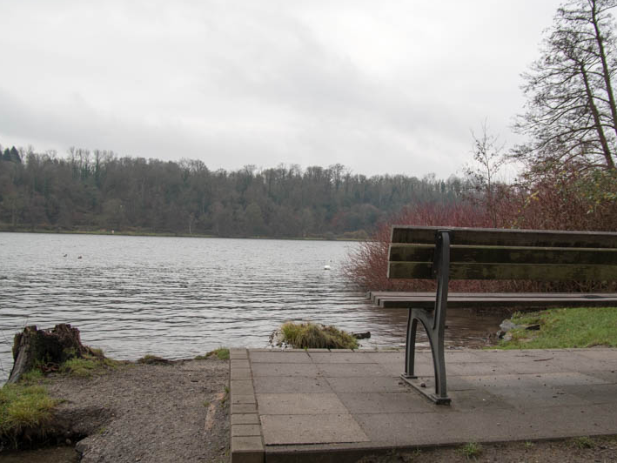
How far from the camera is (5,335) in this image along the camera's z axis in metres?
12.1

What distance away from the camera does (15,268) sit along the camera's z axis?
103ft

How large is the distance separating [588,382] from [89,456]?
3.90 m

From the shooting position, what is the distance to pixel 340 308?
18.8 metres

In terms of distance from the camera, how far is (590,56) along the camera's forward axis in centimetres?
1915

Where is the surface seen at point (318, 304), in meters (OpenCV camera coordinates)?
(0.35, 2.49, 19.93)

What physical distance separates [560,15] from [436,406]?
19.4 m

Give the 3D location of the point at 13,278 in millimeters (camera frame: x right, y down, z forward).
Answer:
(-12520, 2024, 25558)

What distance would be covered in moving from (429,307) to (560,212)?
10.4m

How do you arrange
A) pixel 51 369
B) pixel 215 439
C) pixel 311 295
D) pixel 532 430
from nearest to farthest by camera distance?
pixel 532 430 → pixel 215 439 → pixel 51 369 → pixel 311 295

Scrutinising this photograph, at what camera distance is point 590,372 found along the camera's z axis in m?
4.94

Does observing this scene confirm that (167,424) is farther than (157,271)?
No

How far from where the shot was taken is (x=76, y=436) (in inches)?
198

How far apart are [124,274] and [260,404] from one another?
28.0 meters

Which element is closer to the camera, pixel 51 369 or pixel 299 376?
pixel 299 376

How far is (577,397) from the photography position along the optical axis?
409 centimetres

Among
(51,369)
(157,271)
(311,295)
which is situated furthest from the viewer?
(157,271)

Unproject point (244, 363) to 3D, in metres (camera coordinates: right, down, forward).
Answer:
(-0.54, 1.13, 5.01)

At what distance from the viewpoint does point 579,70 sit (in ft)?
62.6

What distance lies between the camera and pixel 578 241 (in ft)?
13.1

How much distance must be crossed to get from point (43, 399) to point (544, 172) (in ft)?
37.1

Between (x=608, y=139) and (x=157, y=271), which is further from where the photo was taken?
(x=157, y=271)

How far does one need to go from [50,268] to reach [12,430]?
29.7 m
